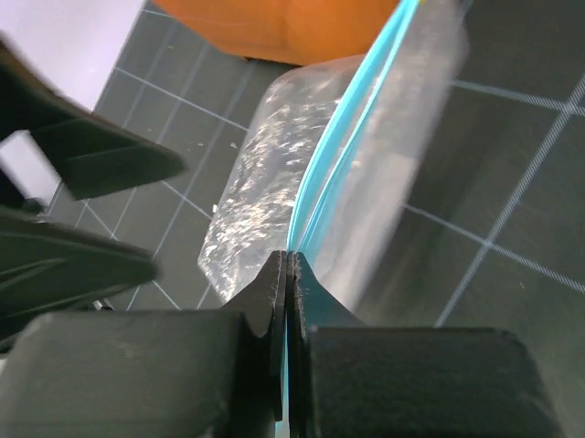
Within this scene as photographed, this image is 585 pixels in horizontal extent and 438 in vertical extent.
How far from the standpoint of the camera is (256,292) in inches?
3.83

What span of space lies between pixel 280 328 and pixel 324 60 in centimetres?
29.5

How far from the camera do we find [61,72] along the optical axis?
600 mm

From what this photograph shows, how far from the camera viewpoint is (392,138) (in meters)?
0.31

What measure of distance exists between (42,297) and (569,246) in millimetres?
291

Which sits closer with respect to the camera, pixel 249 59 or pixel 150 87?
pixel 249 59

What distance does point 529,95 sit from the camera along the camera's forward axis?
25.9 cm

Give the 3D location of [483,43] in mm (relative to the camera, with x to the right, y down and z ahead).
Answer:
(152, -141, 284)

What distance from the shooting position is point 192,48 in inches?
19.66

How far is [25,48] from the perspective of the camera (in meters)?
0.55

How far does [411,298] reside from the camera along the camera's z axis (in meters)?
0.27

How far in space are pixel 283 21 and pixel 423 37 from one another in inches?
5.03

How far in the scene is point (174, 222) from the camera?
44.1 cm

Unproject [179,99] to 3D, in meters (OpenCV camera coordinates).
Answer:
(-0.157, -0.163, 0.489)

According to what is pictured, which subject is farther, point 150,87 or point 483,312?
point 150,87

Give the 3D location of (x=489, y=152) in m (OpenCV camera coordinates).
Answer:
(0.146, -0.049, 0.265)

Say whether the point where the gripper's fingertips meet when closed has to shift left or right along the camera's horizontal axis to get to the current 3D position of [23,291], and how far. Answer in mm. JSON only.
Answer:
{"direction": "left", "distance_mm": 103}

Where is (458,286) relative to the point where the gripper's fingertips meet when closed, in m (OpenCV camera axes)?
(0.122, 0.031, 0.108)

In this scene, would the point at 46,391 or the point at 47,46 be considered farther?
the point at 47,46

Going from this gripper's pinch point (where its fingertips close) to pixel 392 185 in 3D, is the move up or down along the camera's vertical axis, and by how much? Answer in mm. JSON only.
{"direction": "up", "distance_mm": 46}

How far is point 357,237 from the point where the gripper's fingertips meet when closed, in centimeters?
16.5

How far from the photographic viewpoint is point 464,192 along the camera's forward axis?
26.8 centimetres

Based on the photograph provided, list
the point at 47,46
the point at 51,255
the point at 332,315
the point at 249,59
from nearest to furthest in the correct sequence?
the point at 332,315, the point at 51,255, the point at 249,59, the point at 47,46

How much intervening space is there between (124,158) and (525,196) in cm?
26.6

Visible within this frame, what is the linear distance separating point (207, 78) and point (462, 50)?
0.31 meters

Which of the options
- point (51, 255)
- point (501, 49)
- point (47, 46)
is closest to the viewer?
point (51, 255)

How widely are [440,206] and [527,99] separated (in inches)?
3.89
